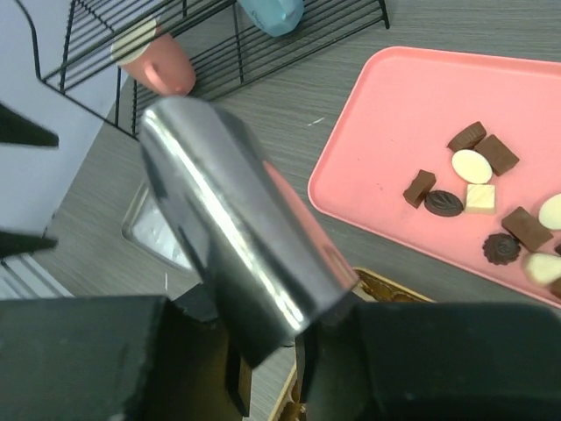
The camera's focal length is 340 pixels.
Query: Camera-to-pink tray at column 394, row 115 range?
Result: About 393 mm.
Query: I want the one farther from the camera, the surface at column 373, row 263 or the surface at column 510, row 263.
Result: The surface at column 373, row 263.
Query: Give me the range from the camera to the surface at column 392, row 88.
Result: About 404 mm.
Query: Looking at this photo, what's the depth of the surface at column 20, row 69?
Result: About 574 mm.
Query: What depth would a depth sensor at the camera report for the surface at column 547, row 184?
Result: About 309 mm.
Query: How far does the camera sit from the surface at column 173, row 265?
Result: About 470 mm.
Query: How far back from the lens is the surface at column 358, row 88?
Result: About 418 mm.
